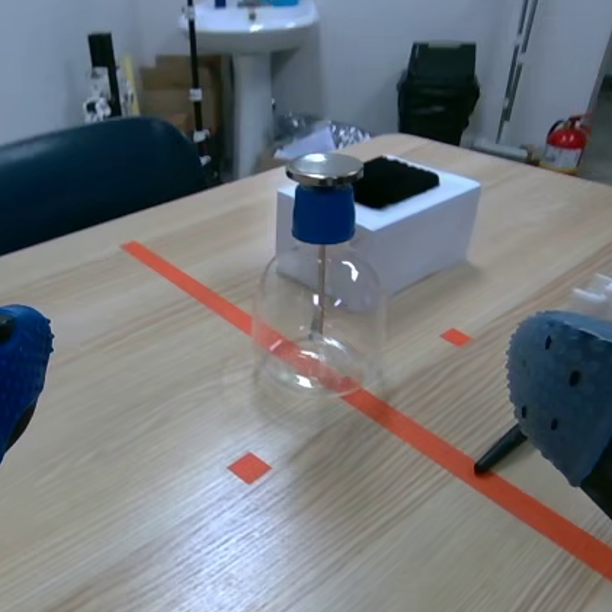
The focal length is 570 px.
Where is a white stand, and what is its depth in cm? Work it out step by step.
Pixel: (253, 67)
Edge pixels: (235, 116), (273, 115)
Span in pixels = sqrt((273 - 235)^2 + (116 - 115)^2) = 38 px
Actual span: about 17.3 cm
Distance from the camera = focal length * actual span / span in pixels = 570 * 17.3 / 38 = 259.5 cm
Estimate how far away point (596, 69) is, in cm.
259.3
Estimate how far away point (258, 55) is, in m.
2.383
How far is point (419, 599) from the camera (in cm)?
27.9
